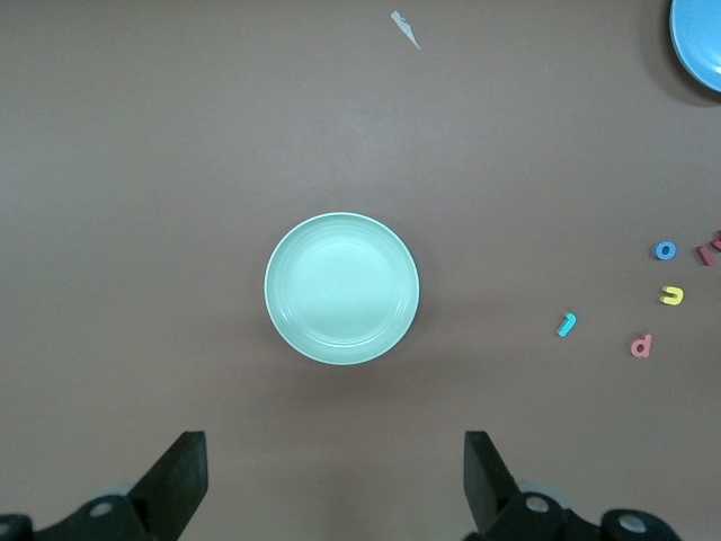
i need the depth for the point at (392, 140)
Approximately 55 cm
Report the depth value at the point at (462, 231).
Approximately 57 cm
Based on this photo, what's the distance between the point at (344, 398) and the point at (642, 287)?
Approximately 43 cm
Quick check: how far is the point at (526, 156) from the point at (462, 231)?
Approximately 12 cm
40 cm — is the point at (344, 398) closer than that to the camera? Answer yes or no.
No
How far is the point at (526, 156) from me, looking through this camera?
Approximately 55 cm
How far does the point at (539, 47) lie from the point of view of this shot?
Approximately 54 cm
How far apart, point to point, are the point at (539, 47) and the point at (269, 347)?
Approximately 52 cm
